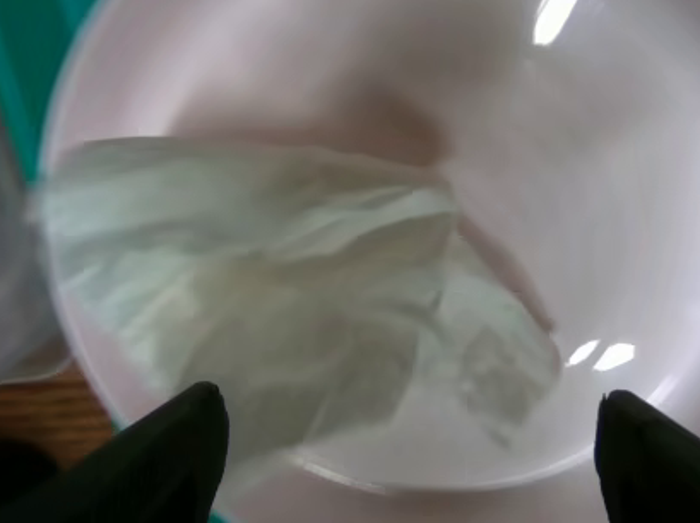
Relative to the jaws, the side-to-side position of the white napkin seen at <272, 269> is 1.4 in to the left.
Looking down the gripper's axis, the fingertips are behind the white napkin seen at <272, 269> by 2.1 in.
